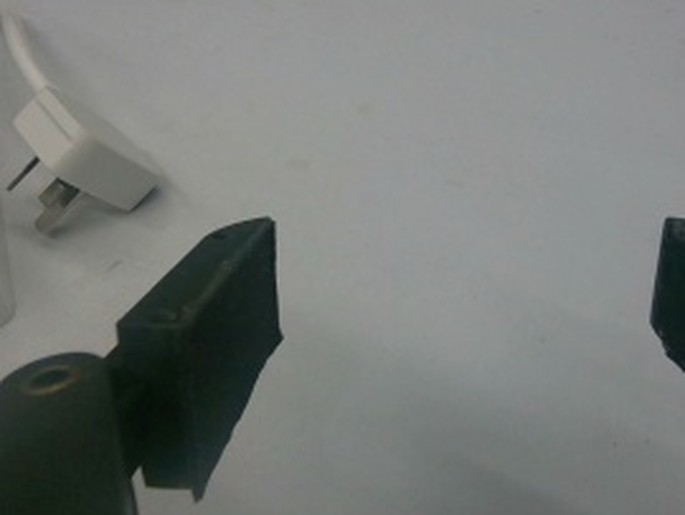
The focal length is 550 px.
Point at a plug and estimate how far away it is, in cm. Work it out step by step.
Pixel: (84, 150)
Edge pixels: (13, 123), (107, 205)
Size in the image = √((107 - 13)² + (205 - 123)²) = 125 px
True size ≈ 3.7 cm
Distance from the camera = focal length · true size / size in the image = 550 · 3.7 / 125 = 16.3 cm
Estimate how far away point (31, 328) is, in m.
0.154
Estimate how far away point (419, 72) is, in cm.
25.9
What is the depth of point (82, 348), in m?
0.147
